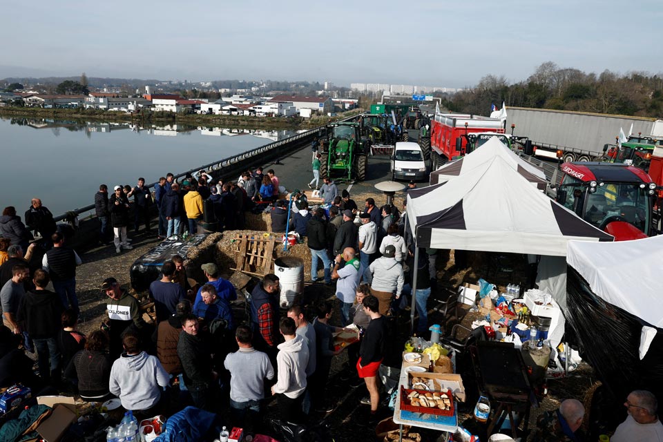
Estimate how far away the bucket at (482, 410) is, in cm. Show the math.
Edge pixels: (485, 396), (479, 421)
Real span ≈ 29.8 cm
Span in pixels = √((485 − 479)² + (421 − 396)²) = 26 px
Focal length ≈ 420 px
Distance from the camera = focal length × real span ÷ span in pixels = 420 × 29.8 ÷ 26 = 481.4 cm
